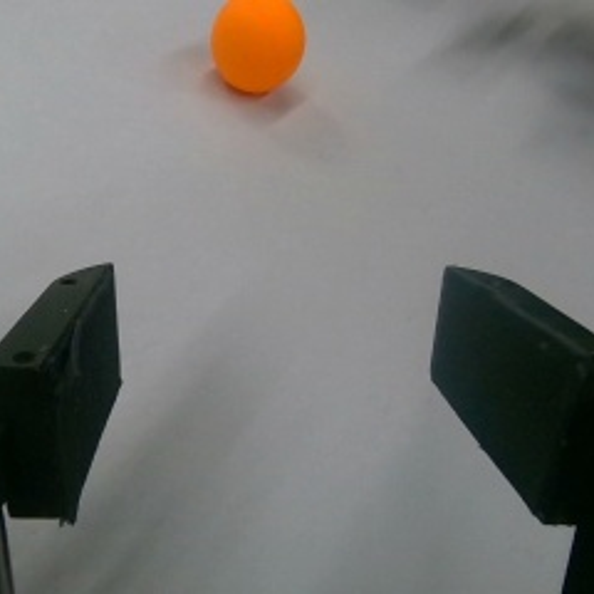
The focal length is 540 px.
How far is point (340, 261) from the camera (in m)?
0.194
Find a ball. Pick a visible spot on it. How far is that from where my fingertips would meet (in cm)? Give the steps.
Where the fingertips would meet: at (270, 306), depth ~ 11.2 cm
Ball: at (258, 45), depth ~ 21.4 cm
Ahead = object depth - fingertip depth = 21.4 - 11.2 = 10.2 cm
Right of the fingertips ~ 0.4 cm
Down from the fingertips ~ -10.3 cm
Total distance = sqrt(ahead**2 + right**2 + down**2) = sqrt(10.2**2 + 0.4**2 + (-10.3)**2) = 14.5 cm
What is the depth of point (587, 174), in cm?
26.2
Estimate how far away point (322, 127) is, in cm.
23.8
